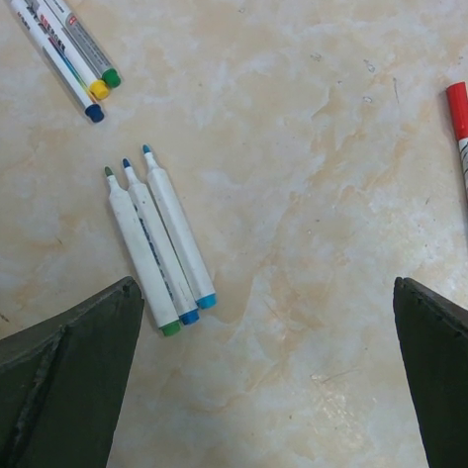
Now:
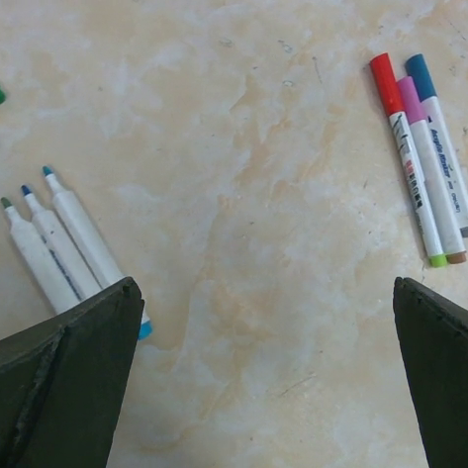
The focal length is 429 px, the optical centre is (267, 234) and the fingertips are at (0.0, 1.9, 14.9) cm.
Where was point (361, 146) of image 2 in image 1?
[428, 164]
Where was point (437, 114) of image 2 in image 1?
out of view
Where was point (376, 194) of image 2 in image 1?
[437, 211]
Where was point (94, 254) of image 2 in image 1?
[177, 227]
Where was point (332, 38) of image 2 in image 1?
[414, 63]
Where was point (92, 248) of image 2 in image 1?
[176, 221]
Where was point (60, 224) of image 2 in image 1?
[151, 196]
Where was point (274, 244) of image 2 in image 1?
[335, 243]
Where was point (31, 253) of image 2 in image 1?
[123, 218]
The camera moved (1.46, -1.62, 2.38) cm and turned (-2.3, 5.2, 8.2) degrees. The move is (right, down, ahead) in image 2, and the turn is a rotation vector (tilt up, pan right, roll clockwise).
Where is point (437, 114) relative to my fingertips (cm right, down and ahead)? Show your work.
In image 1: out of view, so can't triangulate
Depth by eye: about 27.2 cm
Right of the camera: about 10.9 cm
Down from the camera: about -7.7 cm
Offset = (right, down, depth) - fingertips = (10.9, -7.7, 27.2) - (0.0, 1.9, 14.9) = (10.9, -9.6, 12.3) cm
If I closed now, would that point be between the fingertips? no
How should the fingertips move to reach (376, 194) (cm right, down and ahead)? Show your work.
In image 1: (437, 211)
Lens distortion: small
Without the rotation = (437, 211) rotated by (2.3, -5.2, -8.2) degrees = (388, 174)
Disparity in y = 174 - 194 = -20 px
Pixels from centre = 174 - 234 = -60 px
Depth = (focal length * move down - pixels from centre * move ahead) / disparity = (429 * (-1.62) - (-60) * 2.38) / (-20) = (-694.98 - (-142.8)) / (-20) = -552.18 / (-20) = 27.6 cm
Right of the camera = (x - centre x) * depth / focal length = (376 - 267) * 27.6 / 429 = 7.0 cm
Down from the camera = (y - centre y) * depth / focal length = (194 - 234) * 27.6 / 429 = -2.6 cm
Offset = (right, down, depth) - fingertips = (7.0, -2.6, 27.6) - (0.0, 1.9, 14.9) = (7.0, -4.5, 12.7) cm
If I closed now, would that point be between the fingertips? no
